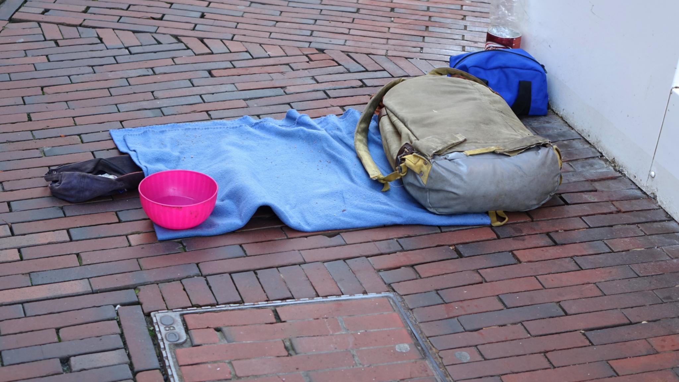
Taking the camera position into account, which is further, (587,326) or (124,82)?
(124,82)

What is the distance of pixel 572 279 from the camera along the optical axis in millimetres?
2666

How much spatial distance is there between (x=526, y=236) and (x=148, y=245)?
164 cm

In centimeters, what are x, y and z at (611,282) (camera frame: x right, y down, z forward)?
(111, 37, 266)

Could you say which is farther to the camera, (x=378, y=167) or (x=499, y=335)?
(x=378, y=167)

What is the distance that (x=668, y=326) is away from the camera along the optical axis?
8.07ft

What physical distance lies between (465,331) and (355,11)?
3284 mm

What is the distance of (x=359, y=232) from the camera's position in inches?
113

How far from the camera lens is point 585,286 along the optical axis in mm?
2627

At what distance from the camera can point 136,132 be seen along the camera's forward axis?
3.40 m

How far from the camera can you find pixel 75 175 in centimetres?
286

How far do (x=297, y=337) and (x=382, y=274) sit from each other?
496 millimetres

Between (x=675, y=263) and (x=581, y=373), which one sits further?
(x=675, y=263)

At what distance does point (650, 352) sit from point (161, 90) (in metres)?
2.88

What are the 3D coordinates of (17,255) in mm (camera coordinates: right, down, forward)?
(-1284, 256, 2596)

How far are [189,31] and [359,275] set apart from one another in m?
2.63

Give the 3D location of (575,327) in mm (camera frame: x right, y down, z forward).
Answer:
(882, 509, 2434)

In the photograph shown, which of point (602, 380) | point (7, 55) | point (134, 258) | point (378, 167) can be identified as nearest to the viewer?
point (602, 380)

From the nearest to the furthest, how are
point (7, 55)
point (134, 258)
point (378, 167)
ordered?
1. point (134, 258)
2. point (378, 167)
3. point (7, 55)

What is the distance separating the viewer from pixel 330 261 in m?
2.69

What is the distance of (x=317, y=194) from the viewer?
3.04 metres

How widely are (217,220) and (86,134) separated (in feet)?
3.43

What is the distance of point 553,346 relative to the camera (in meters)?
2.34
